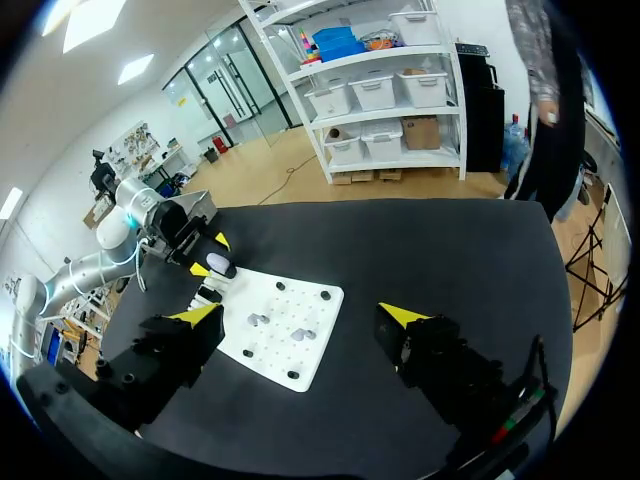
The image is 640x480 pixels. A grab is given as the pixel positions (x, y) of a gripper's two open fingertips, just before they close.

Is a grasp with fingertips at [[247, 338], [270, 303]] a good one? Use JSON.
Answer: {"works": true}

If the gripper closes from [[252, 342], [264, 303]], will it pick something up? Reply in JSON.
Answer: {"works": true}

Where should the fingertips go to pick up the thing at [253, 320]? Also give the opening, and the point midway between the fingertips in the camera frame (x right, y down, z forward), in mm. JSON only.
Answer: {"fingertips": [[253, 338], [267, 307]], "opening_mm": 54, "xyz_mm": [-70, 134, 293]}

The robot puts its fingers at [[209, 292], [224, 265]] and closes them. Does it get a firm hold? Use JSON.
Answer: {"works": false, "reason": "finger_hits_object"}

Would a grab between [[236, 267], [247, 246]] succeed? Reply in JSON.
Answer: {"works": false, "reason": "finger_hits_object"}

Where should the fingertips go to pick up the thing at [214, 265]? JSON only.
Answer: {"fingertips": [[218, 279], [228, 257]]}

